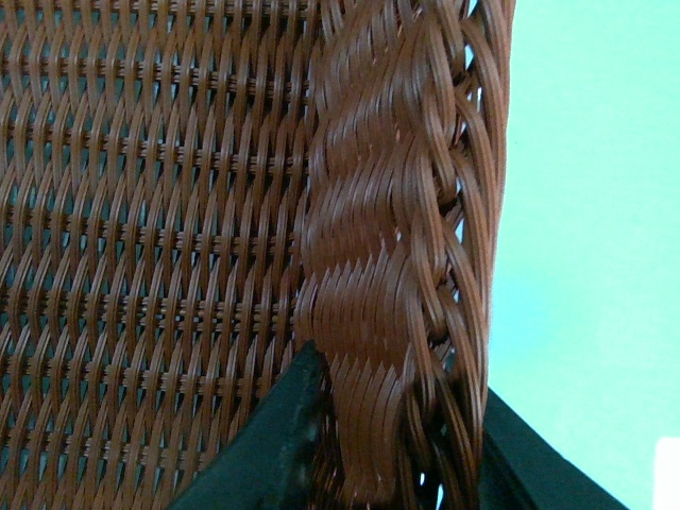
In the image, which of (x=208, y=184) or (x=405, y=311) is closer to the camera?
(x=405, y=311)

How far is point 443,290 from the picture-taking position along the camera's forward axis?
2.75 inches

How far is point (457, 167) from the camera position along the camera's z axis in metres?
0.07

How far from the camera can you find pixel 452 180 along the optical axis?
69 millimetres

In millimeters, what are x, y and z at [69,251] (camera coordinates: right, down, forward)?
(-84, -3, 130)

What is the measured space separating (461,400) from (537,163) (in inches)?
4.15

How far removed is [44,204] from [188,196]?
45 mm

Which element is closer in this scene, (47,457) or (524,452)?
(524,452)

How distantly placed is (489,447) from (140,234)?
0.11 m

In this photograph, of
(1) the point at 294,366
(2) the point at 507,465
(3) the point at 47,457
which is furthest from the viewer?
(3) the point at 47,457

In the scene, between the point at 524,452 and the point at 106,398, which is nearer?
the point at 524,452

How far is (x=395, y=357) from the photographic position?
0.07 meters

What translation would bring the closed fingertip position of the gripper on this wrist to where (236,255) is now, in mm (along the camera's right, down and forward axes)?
(-40, -24, 30)

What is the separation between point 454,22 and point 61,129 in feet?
0.40

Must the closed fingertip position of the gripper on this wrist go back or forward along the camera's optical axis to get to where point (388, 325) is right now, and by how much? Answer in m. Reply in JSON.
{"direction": "back", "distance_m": 0.028}

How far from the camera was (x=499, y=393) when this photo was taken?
137 mm

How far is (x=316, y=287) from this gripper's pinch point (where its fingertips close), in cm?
2.5

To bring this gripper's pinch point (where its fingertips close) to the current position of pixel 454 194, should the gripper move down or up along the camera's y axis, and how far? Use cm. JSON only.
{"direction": "up", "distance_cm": 3.3}

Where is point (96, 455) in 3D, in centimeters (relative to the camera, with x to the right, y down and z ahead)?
(-7.3, 5.8, 12.5)

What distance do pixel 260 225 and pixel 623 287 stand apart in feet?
0.40

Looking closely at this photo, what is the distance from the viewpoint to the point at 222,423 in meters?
0.13

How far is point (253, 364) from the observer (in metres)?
0.13

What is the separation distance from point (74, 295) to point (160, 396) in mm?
41

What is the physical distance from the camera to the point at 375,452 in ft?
0.23

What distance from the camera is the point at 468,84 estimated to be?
7.0 centimetres

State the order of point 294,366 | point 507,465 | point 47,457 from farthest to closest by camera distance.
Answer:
point 47,457
point 294,366
point 507,465

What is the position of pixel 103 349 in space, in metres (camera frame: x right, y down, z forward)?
(-0.073, 0.027, 0.129)
